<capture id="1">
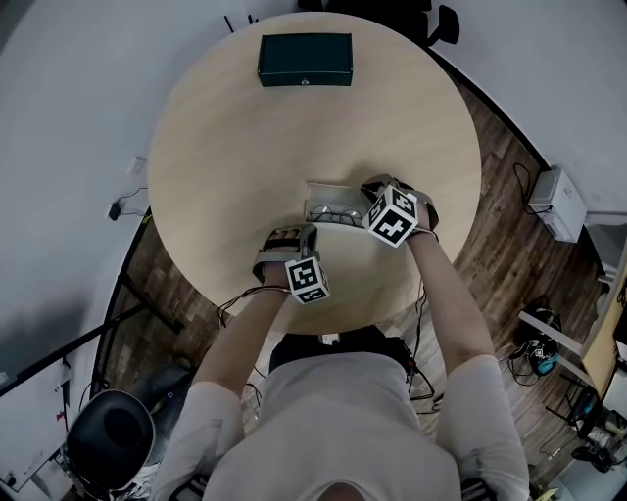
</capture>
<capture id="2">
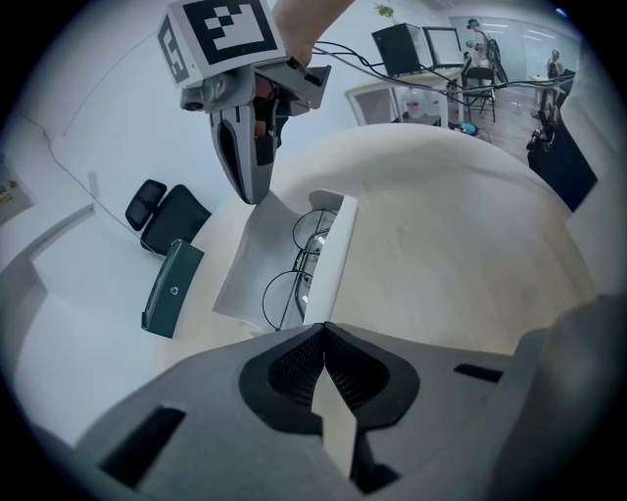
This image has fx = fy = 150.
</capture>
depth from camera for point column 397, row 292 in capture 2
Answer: 10.6 centimeters
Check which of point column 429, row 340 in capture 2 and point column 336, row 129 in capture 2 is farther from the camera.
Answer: point column 336, row 129 in capture 2
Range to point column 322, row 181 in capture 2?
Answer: 24.3 centimeters
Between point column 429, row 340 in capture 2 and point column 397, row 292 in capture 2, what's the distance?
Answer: 4.2 centimeters
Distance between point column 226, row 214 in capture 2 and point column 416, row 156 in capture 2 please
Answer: 51.4 centimeters
